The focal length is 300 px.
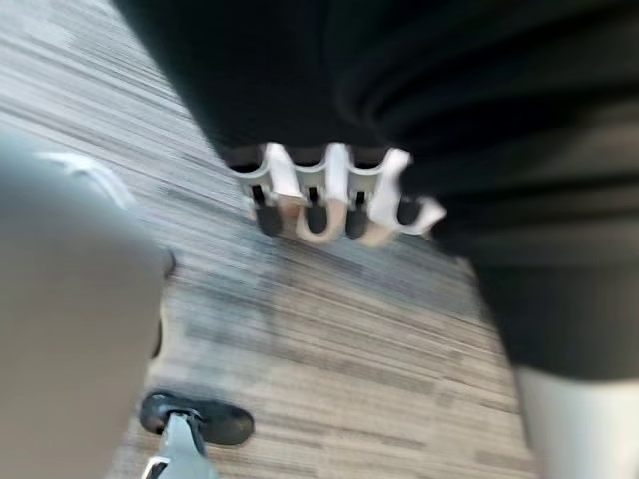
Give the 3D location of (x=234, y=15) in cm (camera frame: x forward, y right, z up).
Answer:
(5.3, -1.7, 4.1)

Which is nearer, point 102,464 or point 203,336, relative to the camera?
point 102,464

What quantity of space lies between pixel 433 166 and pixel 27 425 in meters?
0.159

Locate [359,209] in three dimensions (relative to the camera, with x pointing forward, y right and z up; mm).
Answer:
(177, 19, 23)

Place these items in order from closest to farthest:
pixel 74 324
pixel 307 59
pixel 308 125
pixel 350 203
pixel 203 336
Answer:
pixel 307 59 → pixel 308 125 → pixel 74 324 → pixel 350 203 → pixel 203 336

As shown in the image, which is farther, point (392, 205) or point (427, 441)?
point (427, 441)

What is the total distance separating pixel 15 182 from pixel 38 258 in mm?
28

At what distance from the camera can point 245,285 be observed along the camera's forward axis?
0.494 metres

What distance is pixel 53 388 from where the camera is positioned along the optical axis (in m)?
0.111

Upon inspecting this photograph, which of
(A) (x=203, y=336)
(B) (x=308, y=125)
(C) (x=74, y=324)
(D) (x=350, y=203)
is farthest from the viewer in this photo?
(A) (x=203, y=336)

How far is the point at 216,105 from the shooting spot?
2.98 inches

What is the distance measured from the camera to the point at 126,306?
0.138m

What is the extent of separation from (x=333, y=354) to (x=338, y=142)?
49.6cm

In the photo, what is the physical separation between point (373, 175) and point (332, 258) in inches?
15.28

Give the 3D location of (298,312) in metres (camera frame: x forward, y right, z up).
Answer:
(0.518, -0.052, -0.110)

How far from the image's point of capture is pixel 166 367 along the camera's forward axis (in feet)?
1.517

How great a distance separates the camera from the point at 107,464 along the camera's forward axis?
147mm

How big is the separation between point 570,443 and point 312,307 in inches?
18.53

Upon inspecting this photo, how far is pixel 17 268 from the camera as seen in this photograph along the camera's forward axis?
0.327 ft

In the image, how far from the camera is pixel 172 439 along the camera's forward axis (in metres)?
0.384

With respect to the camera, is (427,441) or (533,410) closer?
(533,410)

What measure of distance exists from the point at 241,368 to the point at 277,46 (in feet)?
1.691

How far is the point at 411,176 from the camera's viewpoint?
6.7 centimetres
